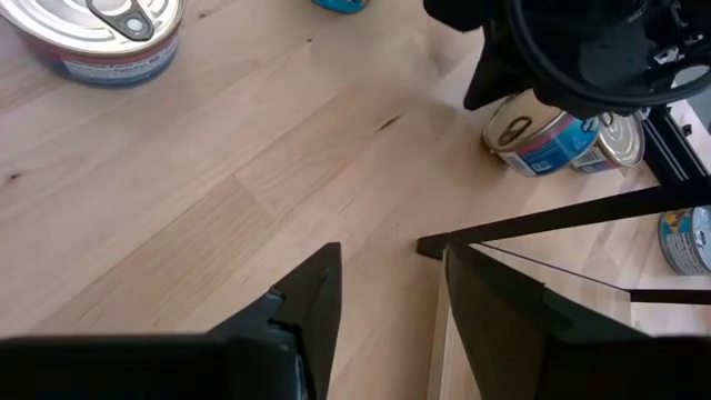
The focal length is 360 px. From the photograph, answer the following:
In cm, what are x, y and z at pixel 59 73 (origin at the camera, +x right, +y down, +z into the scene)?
(-16.2, -6.9, 19.8)

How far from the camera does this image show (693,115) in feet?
1.777

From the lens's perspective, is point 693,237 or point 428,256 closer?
point 428,256

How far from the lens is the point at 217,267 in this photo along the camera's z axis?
0.706 feet

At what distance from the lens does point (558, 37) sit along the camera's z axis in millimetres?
206

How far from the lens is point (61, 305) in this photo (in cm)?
18.0

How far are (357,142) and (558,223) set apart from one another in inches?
5.97

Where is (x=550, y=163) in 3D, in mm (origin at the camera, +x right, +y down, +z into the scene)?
(158, -28, 289)

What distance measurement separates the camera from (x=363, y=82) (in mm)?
292

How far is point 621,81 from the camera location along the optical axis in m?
0.200

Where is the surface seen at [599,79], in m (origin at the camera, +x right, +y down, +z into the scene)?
(0.136, -0.066, 0.198)

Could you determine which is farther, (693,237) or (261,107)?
(693,237)

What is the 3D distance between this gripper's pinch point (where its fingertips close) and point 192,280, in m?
0.146

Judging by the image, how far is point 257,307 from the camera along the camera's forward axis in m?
0.068

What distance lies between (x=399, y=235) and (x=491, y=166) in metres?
0.126

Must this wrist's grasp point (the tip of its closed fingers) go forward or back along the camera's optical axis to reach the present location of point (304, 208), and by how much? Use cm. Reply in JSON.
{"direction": "forward", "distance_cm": 13.8}

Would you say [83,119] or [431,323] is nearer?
[83,119]

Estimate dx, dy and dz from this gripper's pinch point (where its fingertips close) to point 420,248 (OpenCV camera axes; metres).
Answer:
(0.041, 0.020, 0.168)

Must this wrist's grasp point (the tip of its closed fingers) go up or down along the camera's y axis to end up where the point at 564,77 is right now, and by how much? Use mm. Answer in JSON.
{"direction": "up", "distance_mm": 85}

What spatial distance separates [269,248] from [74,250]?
0.102 meters

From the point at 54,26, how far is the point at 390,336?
0.259m

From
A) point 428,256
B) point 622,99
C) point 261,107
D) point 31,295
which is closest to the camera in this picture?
point 31,295

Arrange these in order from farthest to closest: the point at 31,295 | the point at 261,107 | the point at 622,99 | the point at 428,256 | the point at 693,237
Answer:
the point at 693,237, the point at 428,256, the point at 261,107, the point at 622,99, the point at 31,295

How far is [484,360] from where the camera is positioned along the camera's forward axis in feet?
0.262

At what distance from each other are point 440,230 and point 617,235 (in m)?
0.248

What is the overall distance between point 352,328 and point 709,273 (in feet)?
1.436

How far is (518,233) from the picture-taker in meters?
0.195
